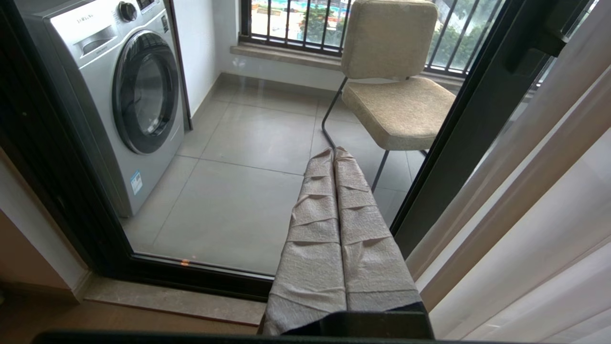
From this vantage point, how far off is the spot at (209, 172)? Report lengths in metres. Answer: ~1.34 metres
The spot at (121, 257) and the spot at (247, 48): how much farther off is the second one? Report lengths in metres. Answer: ~0.64 metres
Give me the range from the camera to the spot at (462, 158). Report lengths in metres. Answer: ~0.58 metres
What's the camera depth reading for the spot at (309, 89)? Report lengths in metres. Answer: ~1.75 metres
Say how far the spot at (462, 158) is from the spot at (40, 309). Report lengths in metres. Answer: ~1.25 metres
